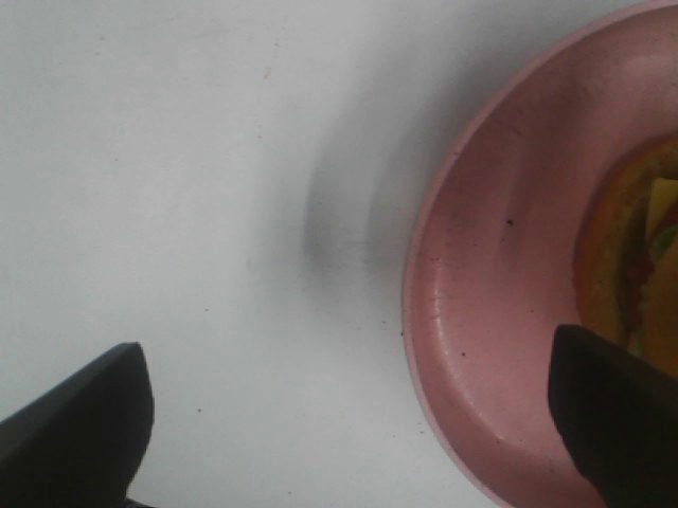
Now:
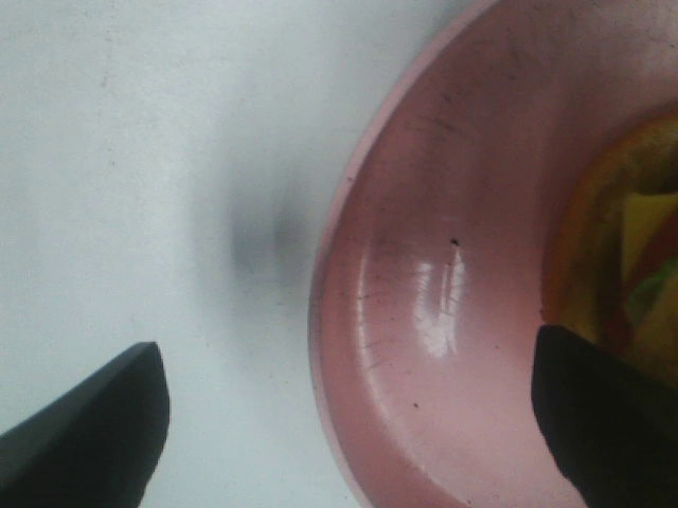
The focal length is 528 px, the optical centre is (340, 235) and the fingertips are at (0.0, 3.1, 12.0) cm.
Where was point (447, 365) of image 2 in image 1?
[491, 322]
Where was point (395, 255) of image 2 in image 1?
[464, 228]
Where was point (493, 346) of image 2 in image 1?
[529, 310]
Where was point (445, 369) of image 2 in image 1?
[489, 326]
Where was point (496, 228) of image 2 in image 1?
[545, 216]
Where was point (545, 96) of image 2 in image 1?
[591, 117]
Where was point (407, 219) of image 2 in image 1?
[477, 201]
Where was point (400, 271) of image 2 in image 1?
[466, 241]
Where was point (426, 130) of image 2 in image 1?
[502, 133]
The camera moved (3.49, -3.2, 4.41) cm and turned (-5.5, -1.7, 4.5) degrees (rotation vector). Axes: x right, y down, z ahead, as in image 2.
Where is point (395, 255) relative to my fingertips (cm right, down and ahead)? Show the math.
Match in image 1: (464, 228)
Lens distortion: small
With the camera's turn undone = (464, 228) rotated by (5.5, 1.7, -4.5) degrees = (479, 166)
Parallax in y = 166 − 255 = -89 px
Pixels from centre = 166 − 235 = -69 px
Depth = (focal length × move down − pixels from centre × move ahead) / parallax = (528 × (-3.2) − (-69) × 4.41) / (-89) = (-1689.6 − (-304.29)) / (-89) = -1385.31 / (-89) = 15.6 cm
Right of the camera = (x − centre x) × depth / focal length = (395 − 340) × 15.6 / 528 = 1.6 cm
Down from the camera = (y − centre y) × depth / focal length = (255 − 235) × 15.6 / 528 = 0.6 cm
From the fingertips = (right, down, depth) − fingertips = (1.6, 0.6, 15.6) − (0.0, 3.1, 12.0) = (1.6, -2.5, 3.6) cm
Between the fingers? no
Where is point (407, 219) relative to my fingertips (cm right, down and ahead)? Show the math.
Match in image 1: (477, 201)
Lens distortion: small
With the camera's turn undone = (477, 201) rotated by (5.5, 1.7, -4.5) degrees = (490, 138)
Parallax in x = 490 − 407 = 83 px
Pixels from centre = 490 − 340 = 150 px
Depth = (focal length × move right − pixels from centre × move ahead) / parallax = (528 × 3.49 − 150 × 4.41) / 83 = (1842.72 − 661.5) / 83 = 1181.22 / 83 = 14.2 cm
Right of the camera = (x − centre x) × depth / focal length = (407 − 340) × 14.2 / 528 = 1.8 cm
Down from the camera = (y − centre y) × depth / focal length = (219 − 235) × 14.2 / 528 = -0.4 cm
From the fingertips = (right, down, depth) − fingertips = (1.8, -0.4, 14.2) − (0.0, 3.1, 12.0) = (1.8, -3.5, 2.2) cm
Between the fingers? no
